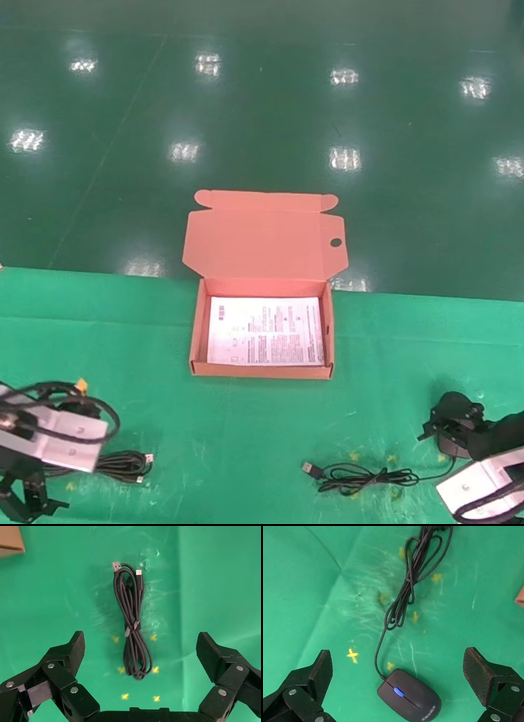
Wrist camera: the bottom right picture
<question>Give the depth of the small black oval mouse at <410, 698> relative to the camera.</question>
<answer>~30.5 centimetres.</answer>
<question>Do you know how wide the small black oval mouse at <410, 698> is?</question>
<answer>~6.0 centimetres.</answer>
